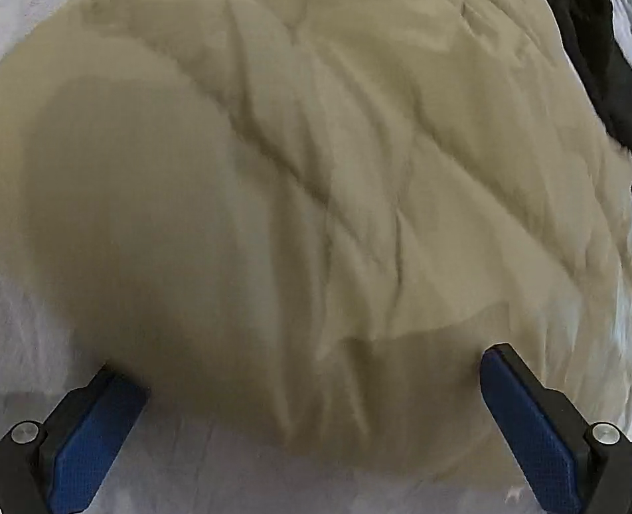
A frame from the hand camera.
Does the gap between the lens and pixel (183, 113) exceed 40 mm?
yep
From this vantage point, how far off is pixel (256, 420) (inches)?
~4.0 in
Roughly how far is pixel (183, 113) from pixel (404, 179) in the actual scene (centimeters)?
~7.3 cm
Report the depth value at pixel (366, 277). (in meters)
~0.112 m
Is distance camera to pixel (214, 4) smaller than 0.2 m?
yep
